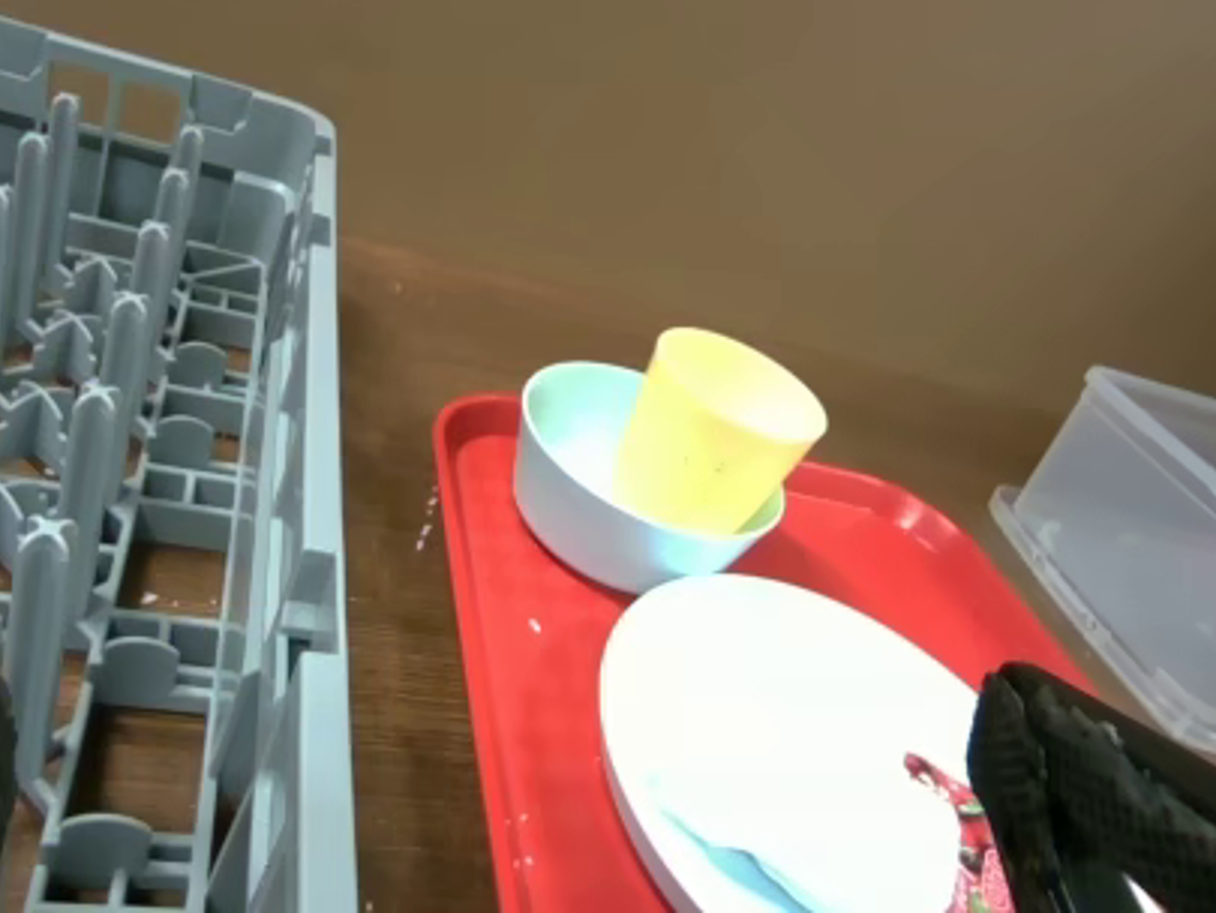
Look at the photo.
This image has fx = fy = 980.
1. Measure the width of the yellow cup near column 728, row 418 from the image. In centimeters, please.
That'd be about 6.5 cm.
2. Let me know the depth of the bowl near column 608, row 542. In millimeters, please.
Estimated at 378 mm.
